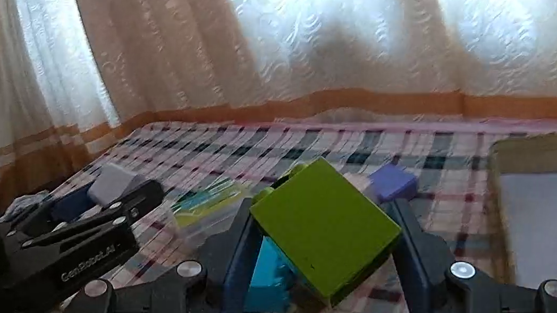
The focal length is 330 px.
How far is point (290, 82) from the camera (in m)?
0.460
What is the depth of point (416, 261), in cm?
8.1
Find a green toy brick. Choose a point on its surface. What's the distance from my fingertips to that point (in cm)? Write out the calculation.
Where the fingertips would meet: at (325, 212), depth ≈ 12.9 cm
Green toy brick: at (335, 237), depth ≈ 9.3 cm
Ahead = object depth - fingertip depth = 9.3 - 12.9 = -3.6 cm
Right of the fingertips ≈ 0.3 cm
Down from the fingertips ≈ -0.2 cm
Total distance = sqrt(ahead^2 + right^2 + down^2) = sqrt((-3.6)^2 + 0.3^2 + (-0.2)^2) = 3.6 cm
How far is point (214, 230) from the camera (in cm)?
26.7
